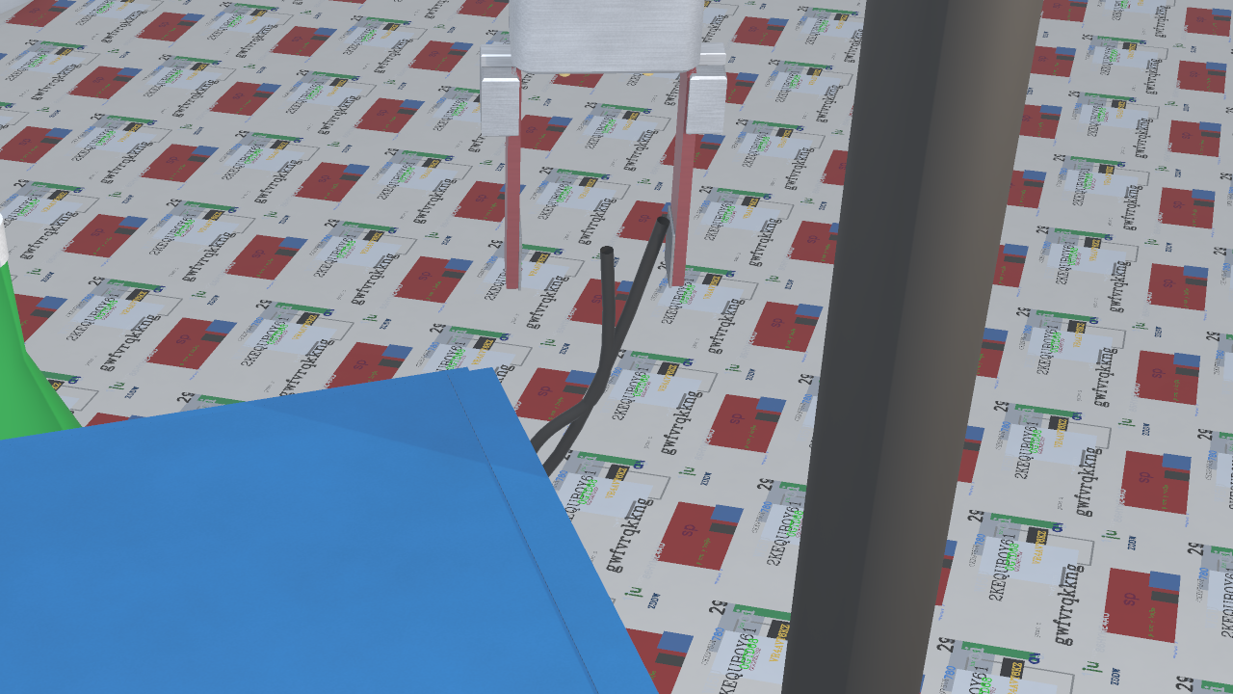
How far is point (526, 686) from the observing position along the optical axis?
2.002 ft

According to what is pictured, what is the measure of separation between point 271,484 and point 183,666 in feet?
0.301

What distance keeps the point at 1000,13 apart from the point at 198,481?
299 mm

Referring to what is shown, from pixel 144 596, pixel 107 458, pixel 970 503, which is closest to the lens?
pixel 144 596

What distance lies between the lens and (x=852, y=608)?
675 millimetres

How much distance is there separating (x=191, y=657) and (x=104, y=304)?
9.281 feet

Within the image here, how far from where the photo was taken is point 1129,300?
3377mm

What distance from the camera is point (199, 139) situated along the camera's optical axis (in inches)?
152.61

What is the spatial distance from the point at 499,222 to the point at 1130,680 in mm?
1415

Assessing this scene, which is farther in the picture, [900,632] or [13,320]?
[13,320]

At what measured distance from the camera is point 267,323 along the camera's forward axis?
10.882ft

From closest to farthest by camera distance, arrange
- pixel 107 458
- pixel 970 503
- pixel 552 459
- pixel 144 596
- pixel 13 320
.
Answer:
pixel 144 596
pixel 107 458
pixel 13 320
pixel 552 459
pixel 970 503

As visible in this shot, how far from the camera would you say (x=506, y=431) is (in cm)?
72.2

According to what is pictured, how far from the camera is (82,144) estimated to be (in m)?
3.860

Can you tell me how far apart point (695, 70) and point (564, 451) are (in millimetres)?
222

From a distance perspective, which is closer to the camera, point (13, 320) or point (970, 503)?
point (13, 320)

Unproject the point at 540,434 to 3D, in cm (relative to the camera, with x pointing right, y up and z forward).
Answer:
(-3.6, -4.1, 104.5)

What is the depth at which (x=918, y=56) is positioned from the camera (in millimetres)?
557

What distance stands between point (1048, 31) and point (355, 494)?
12.408 ft

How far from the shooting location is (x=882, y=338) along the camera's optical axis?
612 millimetres

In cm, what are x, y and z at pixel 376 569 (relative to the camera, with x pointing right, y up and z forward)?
(-7.1, -6.6, 65.7)

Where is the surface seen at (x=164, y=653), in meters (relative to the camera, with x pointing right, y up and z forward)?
(-0.127, -0.086, 0.623)
